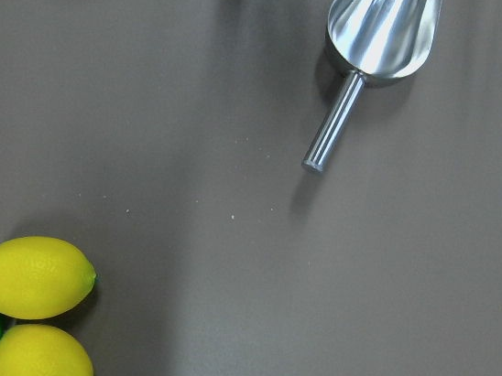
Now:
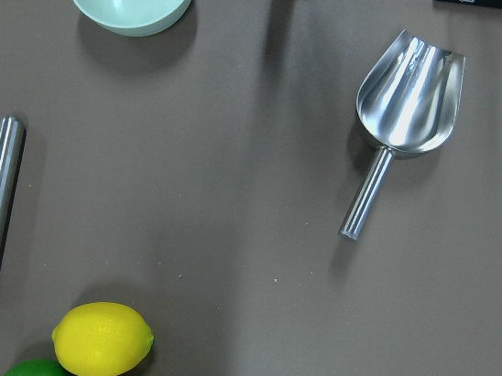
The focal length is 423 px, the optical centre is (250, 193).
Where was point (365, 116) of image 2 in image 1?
[336, 35]
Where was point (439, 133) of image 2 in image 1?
[413, 59]
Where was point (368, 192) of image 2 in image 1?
[336, 120]
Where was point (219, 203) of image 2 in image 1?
[172, 131]
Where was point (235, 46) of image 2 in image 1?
out of view
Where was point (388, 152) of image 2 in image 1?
[359, 77]
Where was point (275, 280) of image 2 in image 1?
[232, 216]
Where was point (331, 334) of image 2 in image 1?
[290, 273]
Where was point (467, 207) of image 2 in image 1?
[437, 143]
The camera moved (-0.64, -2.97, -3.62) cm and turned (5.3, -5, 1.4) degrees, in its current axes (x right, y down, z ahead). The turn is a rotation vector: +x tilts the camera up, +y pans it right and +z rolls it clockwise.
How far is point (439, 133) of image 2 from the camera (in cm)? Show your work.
Match in image 1: (413, 59)
Lens distortion: small
Corrected for the turn = (413, 59) rotated by (-5.3, 5, -1.4) degrees = (449, 92)
Parallax in y = 92 - 133 = -41 px
Pixels from centre = 92 - 193 = -101 px
Depth = (focal length * move down - pixels from centre * move ahead) / parallax = (423 * (-2.97) - (-101) * (-3.62)) / (-41) = (-1256.31 - 365.62) / (-41) = -1621.93 / (-41) = 39.6 cm
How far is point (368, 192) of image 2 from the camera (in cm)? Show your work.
Match in image 1: (336, 120)
Lens distortion: small
Corrected for the turn = (336, 120) rotated by (-5.3, 5, -1.4) degrees = (373, 156)
Parallax in y = 156 - 192 = -36 px
Pixels from centre = 156 - 193 = -37 px
Depth = (focal length * move down - pixels from centre * move ahead) / parallax = (423 * (-2.97) - (-37) * (-3.62)) / (-36) = (-1256.31 - 133.94) / (-36) = -1390.25 / (-36) = 38.6 cm
